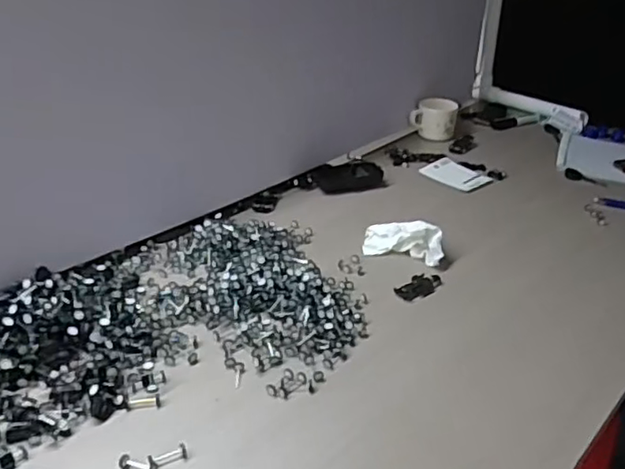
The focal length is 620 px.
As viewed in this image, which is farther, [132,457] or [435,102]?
[435,102]

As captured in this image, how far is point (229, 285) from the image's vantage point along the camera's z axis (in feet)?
2.268

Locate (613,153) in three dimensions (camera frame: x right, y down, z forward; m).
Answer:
(0.552, -0.149, 1.085)

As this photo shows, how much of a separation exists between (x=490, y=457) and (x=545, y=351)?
0.154m

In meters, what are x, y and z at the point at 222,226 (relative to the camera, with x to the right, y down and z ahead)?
(-0.113, -0.010, 0.797)

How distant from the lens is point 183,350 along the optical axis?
2.082 feet

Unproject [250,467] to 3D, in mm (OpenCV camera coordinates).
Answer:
(-50, 191, 514)

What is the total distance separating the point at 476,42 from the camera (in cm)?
127.3

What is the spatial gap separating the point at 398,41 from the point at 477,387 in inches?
38.68

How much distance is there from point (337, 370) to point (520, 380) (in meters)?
0.182

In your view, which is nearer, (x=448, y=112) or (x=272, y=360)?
(x=272, y=360)

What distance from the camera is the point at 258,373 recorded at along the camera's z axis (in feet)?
2.001

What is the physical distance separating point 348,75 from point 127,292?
88.1 cm

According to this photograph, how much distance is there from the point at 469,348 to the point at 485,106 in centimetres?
76.5

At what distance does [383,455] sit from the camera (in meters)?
0.529

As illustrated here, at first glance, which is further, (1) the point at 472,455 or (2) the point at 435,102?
(2) the point at 435,102

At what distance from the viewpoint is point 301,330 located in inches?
25.59

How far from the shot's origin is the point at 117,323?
654mm

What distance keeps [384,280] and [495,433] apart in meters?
0.245

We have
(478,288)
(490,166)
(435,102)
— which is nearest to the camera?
(478,288)

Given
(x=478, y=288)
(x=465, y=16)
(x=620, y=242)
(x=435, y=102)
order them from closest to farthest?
(x=478, y=288), (x=620, y=242), (x=435, y=102), (x=465, y=16)

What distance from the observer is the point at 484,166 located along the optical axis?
1036 mm

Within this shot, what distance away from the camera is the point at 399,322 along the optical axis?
683 millimetres
